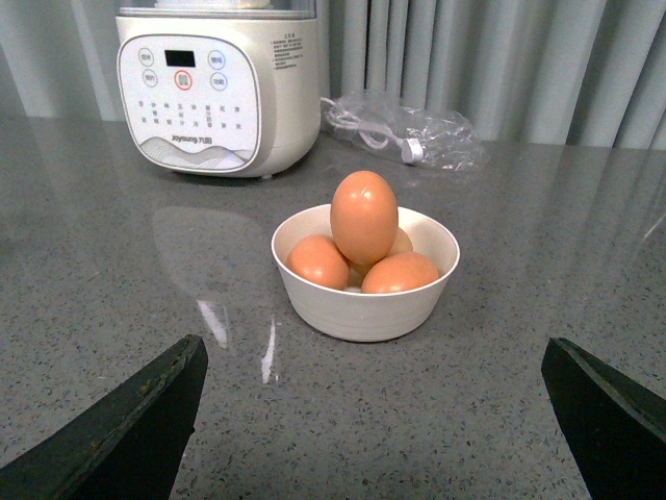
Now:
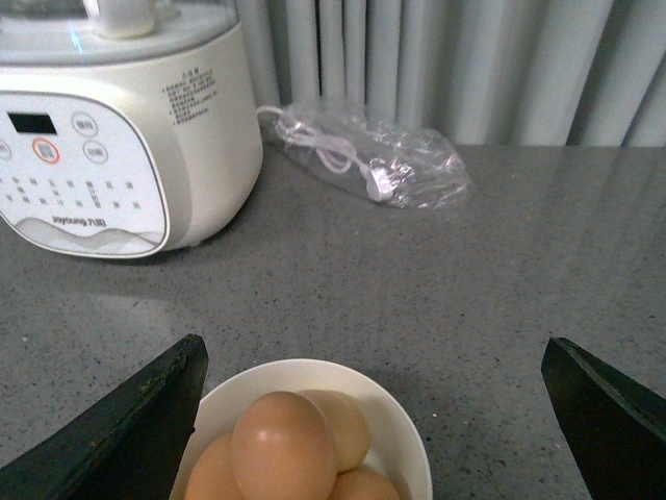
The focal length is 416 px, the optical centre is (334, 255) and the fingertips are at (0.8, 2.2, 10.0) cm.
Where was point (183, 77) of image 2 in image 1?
[285, 37]
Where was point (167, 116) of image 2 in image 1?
[271, 61]
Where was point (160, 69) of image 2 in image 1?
[272, 27]
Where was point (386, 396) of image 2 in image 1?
[429, 220]
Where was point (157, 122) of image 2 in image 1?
[265, 64]
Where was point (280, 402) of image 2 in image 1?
[365, 178]
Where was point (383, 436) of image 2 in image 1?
[425, 247]
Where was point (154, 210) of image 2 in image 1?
[251, 131]
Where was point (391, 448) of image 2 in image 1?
[430, 250]
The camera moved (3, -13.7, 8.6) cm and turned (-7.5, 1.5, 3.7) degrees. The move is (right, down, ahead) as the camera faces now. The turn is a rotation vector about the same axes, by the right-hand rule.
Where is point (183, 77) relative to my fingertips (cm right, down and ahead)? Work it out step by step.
In image 1: (285, 37)
Lens distortion: small
Corrected for the turn = (285, 37) rotated by (7.5, -1.5, -3.7) degrees = (252, -35)
Shift in y = -35 - 77 = -112 px
Pixels from centre = -35 - 255 = -290 px
Depth = (focal length · move down - pixels from centre · move ahead) / shift = (416 · (-13.7) - (-290) · 8.6) / (-112) = (-5699.2 - (-2494)) / (-112) = -3205.2 / (-112) = 28.6 cm
Right of the camera = (x - centre x) · depth / focal length = (183 - 334) · 28.6 / 416 = -10.4 cm
Down from the camera = (y - centre y) · depth / focal length = (77 - 255) · 28.6 / 416 = -12.2 cm
Offset = (right, down, depth) - fingertips = (-10.4, -12.2, 28.6) - (0.8, 2.2, 10.0) = (-11.2, -14.4, 18.6) cm
Between the fingers? no
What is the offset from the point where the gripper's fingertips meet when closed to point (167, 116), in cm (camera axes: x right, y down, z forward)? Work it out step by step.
In image 1: (271, 61)
Lens distortion: small
Corrected for the turn = (271, 61) rotated by (7.5, -1.5, -3.7) degrees = (239, -6)
Shift in y = -6 - 116 = -122 px
Pixels from centre = -6 - 255 = -261 px
Depth = (focal length · move down - pixels from centre · move ahead) / shift = (416 · (-13.7) - (-261) · 8.6) / (-122) = (-5699.2 - (-2244.6)) / (-122) = -3454.6 / (-122) = 28.3 cm
Right of the camera = (x - centre x) · depth / focal length = (167 - 334) · 28.3 / 416 = -11.4 cm
Down from the camera = (y - centre y) · depth / focal length = (116 - 255) · 28.3 / 416 = -9.5 cm
Offset = (right, down, depth) - fingertips = (-11.4, -9.5, 28.3) - (0.8, 2.2, 10.0) = (-12.2, -11.7, 18.3) cm
Between the fingers? no
